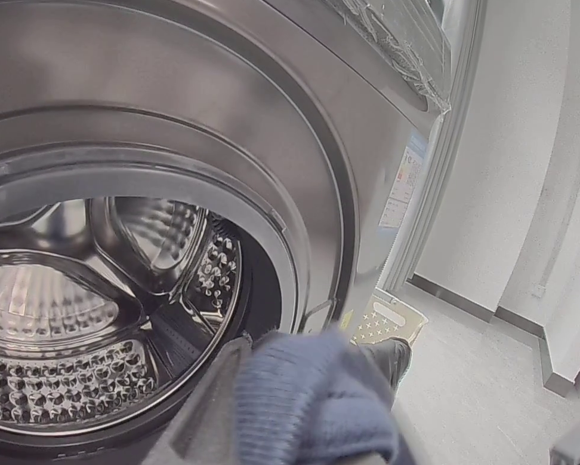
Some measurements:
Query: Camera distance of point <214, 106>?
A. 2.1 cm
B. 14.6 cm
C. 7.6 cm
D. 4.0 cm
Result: B
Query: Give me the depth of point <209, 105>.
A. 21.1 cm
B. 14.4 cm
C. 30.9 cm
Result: B
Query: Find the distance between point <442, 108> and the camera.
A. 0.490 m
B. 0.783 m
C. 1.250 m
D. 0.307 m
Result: D
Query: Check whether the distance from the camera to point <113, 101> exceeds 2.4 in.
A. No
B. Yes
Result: B
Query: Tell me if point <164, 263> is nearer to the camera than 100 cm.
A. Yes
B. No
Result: A
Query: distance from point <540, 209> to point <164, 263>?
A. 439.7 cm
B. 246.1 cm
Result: B
